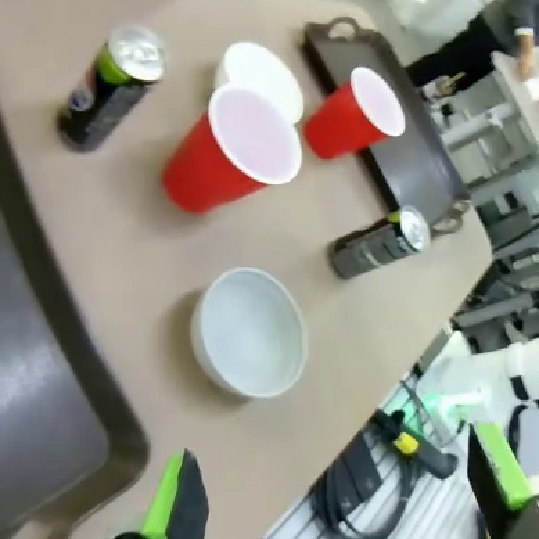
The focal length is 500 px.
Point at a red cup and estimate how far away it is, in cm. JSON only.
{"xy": [362, 112], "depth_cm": 57.1}
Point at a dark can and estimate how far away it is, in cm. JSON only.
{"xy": [402, 234], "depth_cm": 53.4}
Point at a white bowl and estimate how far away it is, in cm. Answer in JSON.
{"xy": [248, 327], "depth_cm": 48.6}
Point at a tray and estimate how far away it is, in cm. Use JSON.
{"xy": [4, 427], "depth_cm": 29.0}
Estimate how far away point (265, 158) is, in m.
0.42
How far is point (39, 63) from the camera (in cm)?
40.7
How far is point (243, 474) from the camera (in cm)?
43.2
